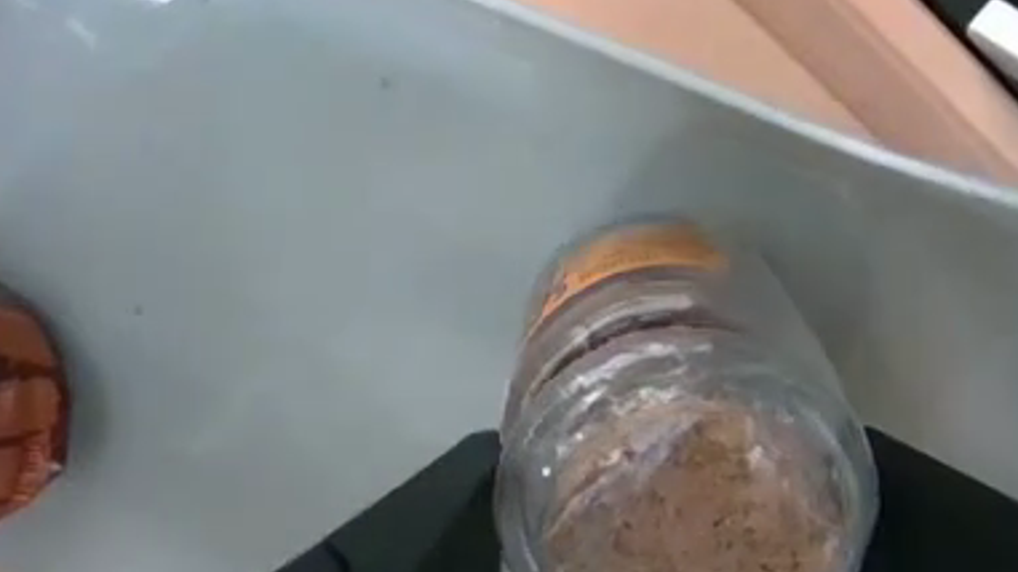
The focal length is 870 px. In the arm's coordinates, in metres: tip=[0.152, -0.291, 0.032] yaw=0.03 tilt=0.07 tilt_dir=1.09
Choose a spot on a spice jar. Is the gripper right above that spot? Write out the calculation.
Spice jar: at (682, 490)
Going straight down, the gripper lands at: (672, 463)
Gap right in the picture ≈ -0.003 m
Gap up in the picture ≈ 0.010 m, ignoring height (the point only appears below the landing spot because of the viewpoint)
Picture right, in the arm's axes = (cos(yaw), sin(yaw)) = (cos(0.03), sin(0.03)) = (1.000, 0.030)
Picture up, in the arm's axes = (-sin(yaw), cos(yaw)) = (-0.030, 1.000)
Move = gap right × picture right + gap up × picture up = -0.003 × (1.000, 0.030) + 0.010 × (-0.030, 1.000) = (-0.003, 0.010) m
Goal = tip + move = (0.152, -0.291) + (-0.003, 0.010) = (0.149, -0.281) m
Length of the move = √((-0.003)² + 0.010²) = 0.010 m
Lined up (within 0.02 m)? 0.010 < 0.02, so yes
